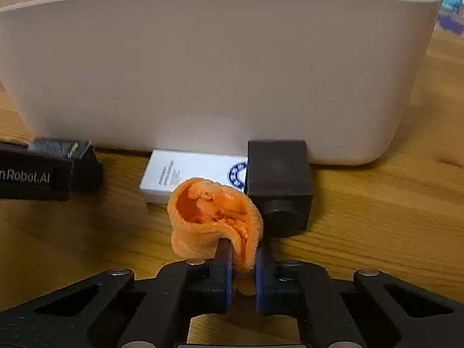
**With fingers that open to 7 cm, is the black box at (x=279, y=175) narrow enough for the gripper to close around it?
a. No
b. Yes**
b.

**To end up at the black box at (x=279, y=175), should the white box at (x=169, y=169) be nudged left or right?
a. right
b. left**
a.

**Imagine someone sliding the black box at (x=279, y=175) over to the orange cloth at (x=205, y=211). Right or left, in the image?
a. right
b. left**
b.

